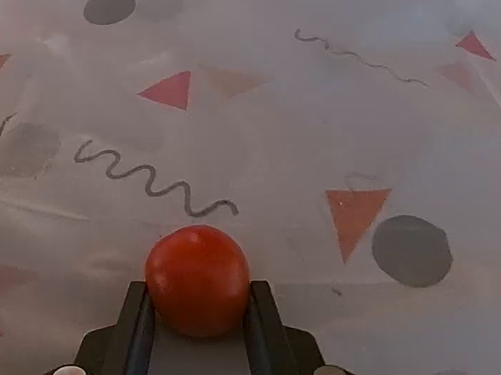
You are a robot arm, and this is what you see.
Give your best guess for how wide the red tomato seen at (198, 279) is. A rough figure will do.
3 cm

